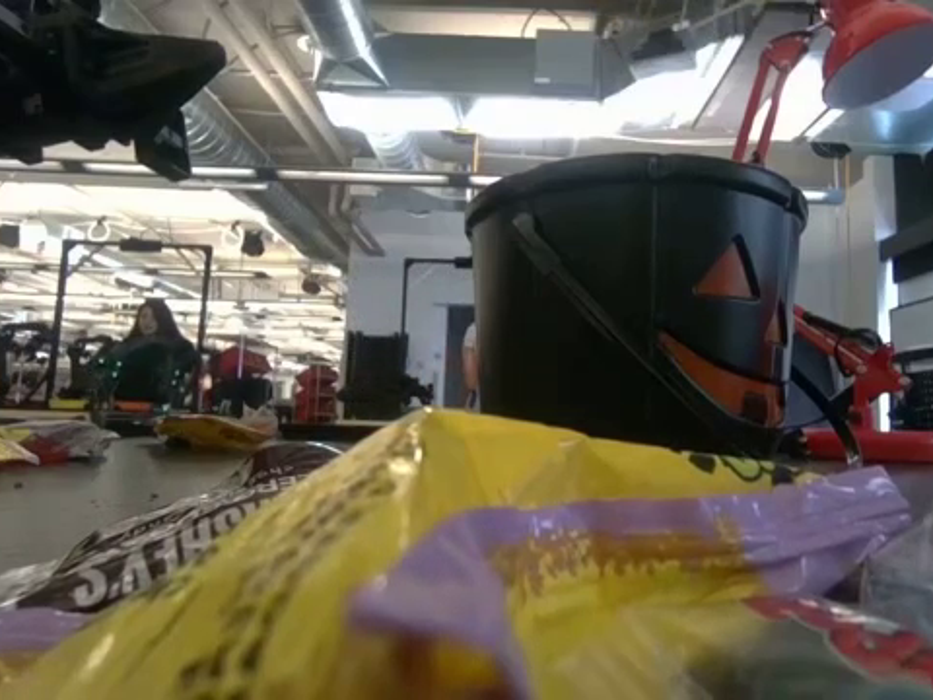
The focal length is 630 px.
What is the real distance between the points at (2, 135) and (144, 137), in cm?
7.3
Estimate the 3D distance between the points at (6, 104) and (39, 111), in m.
0.022
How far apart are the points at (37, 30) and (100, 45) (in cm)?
2.9
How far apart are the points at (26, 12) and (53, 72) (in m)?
0.037
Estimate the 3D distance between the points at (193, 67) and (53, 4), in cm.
10.0
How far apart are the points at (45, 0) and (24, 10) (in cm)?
2.5
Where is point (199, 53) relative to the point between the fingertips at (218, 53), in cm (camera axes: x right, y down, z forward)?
-0.8, 0.3, -0.7
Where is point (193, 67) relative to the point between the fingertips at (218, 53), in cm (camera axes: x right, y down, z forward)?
-1.1, 1.2, -0.8
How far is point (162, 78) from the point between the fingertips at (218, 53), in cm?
3.6
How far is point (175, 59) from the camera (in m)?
0.371
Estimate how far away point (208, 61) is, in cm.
37.5
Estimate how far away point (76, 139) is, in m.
0.389
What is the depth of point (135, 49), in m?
0.369
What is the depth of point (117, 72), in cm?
36.8
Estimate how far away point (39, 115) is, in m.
0.359
